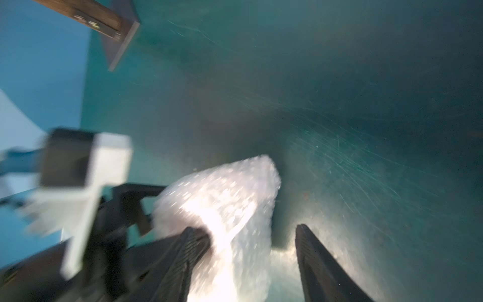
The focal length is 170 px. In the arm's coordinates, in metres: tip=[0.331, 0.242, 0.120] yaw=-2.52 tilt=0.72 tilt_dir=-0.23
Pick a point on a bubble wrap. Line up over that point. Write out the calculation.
Bubble wrap: at (222, 199)
Where the gripper would land: (289, 200)
Gap right in the image ~ -0.038 m
Gap up in the image ~ 0.011 m
Image right, in the arm's axes = (cos(yaw), sin(yaw)) = (cos(-2.52), sin(-2.52)) = (-0.813, -0.582)
Image up, in the arm's axes = (-sin(yaw), cos(yaw)) = (0.582, -0.813)
Move = gap right * image right + gap up * image up = -0.038 * (-0.813, -0.582) + 0.011 * (0.582, -0.813) = (0.037, 0.013) m
Goal = tip + move = (0.331, 0.242) + (0.037, 0.013) = (0.368, 0.255) m
Distance to move = sqrt(0.037**2 + 0.013**2) = 0.039 m
Already lined up (within 0.02 m)? 0.039 >= 0.02, so no
